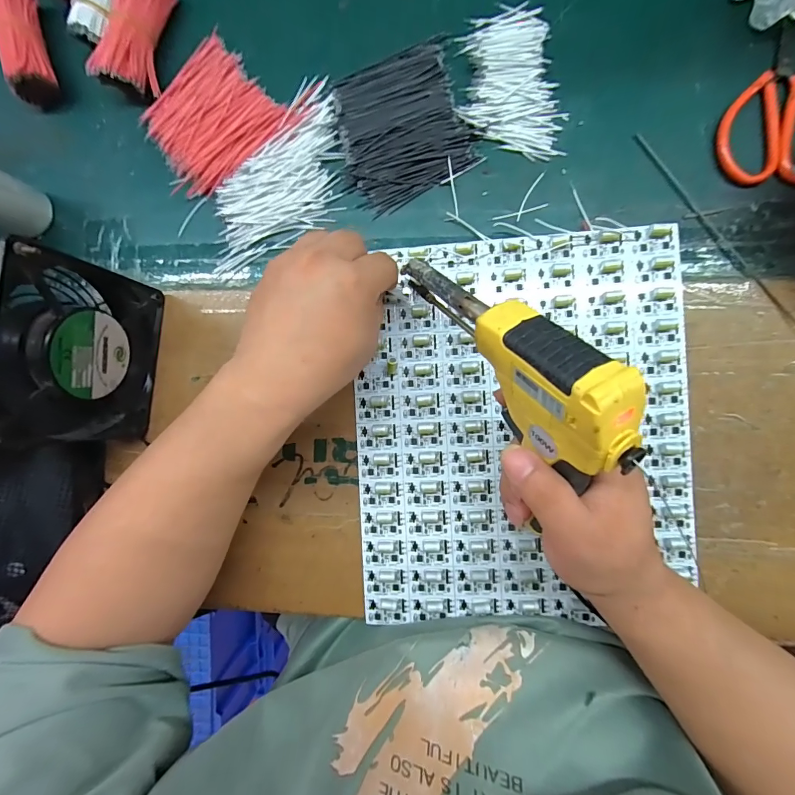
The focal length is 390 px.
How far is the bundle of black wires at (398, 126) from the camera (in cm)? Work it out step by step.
Edge pixels: (381, 61), (423, 194)
Real size ≈ 10.8 cm
Size in the image = √((423 - 381)² + (194 - 61)²) = 139 px
Depth = focal length × real size / size in the image = 390 × 10.8 / 139 = 30.3 cm
